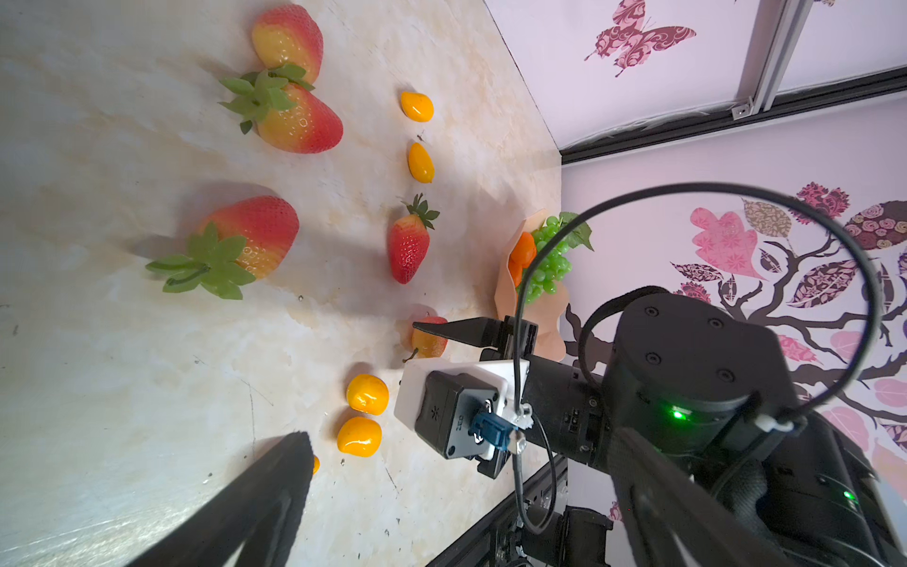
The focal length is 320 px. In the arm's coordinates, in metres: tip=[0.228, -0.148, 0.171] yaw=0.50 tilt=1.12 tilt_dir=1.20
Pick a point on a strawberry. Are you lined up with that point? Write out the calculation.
Strawberry: pixel (407, 239)
Spot straight below the gripper: (222, 393)
Offset right in the picture ≈ 0.120 m
Offset up in the picture ≈ 0.104 m
Picture right, in the arm's axes = (cos(yaw), sin(yaw)) = (cos(0.50), sin(0.50)) = (0.878, 0.479)
Picture up, in the arm's axes = (-sin(yaw), cos(yaw)) = (-0.479, 0.878)
Move = offset right × picture right + offset up × picture up = 0.120 × (0.878, 0.479) + 0.104 × (-0.479, 0.878) = (0.056, 0.149) m
Goal = tip + move = (0.228, -0.148) + (0.056, 0.149) = (0.284, 0.001) m
Distance to move = √(0.056² + 0.149²) = 0.159 m
Lined up (within 0.02 m)? 0.159 ≥ 0.02, so no
